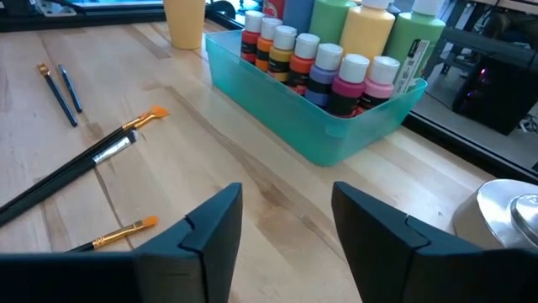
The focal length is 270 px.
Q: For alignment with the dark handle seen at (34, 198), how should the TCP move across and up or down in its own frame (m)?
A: 0.196 m left, 0.057 m down
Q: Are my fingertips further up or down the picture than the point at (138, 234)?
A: up
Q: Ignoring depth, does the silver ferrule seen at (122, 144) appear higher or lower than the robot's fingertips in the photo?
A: higher
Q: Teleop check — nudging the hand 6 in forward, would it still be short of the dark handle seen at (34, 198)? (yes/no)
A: no
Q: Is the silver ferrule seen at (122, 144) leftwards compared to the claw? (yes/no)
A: yes
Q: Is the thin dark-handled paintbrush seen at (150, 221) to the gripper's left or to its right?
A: left
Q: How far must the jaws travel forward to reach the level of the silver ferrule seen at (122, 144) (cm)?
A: 16.6 cm
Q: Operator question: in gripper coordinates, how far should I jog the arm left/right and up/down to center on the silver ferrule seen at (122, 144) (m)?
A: 0.159 m left, 0.038 m down
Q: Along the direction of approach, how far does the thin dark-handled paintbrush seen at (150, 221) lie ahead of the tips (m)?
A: 0.085 m
